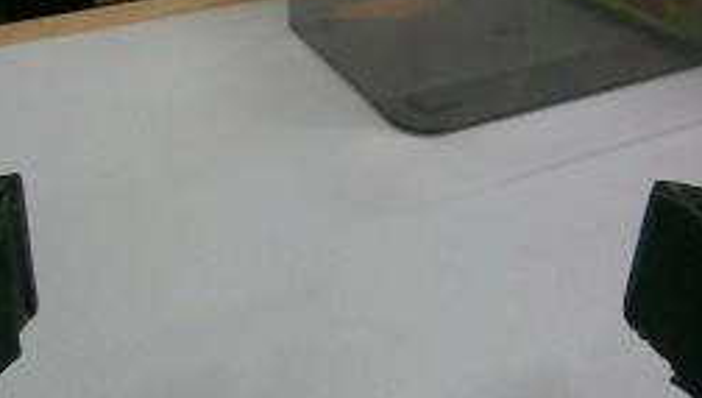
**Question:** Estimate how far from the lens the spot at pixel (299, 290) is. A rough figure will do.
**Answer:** Roughly 214 mm.

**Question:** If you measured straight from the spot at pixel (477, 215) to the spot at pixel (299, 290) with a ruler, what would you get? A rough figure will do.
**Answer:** Roughly 81 mm in a straight line.

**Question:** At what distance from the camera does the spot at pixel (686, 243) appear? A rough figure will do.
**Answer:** About 85 mm from the camera.

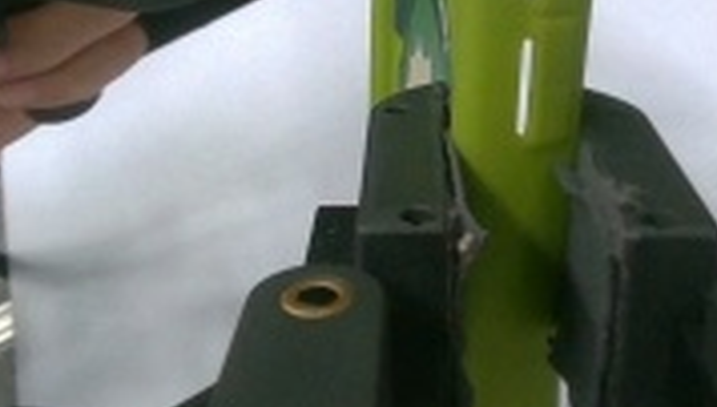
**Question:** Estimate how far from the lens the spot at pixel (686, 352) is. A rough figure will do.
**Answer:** Roughly 75 mm.

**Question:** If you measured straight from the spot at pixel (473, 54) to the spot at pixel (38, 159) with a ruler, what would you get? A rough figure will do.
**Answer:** Roughly 429 mm in a straight line.

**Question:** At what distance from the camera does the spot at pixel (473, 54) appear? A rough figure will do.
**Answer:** About 83 mm from the camera.

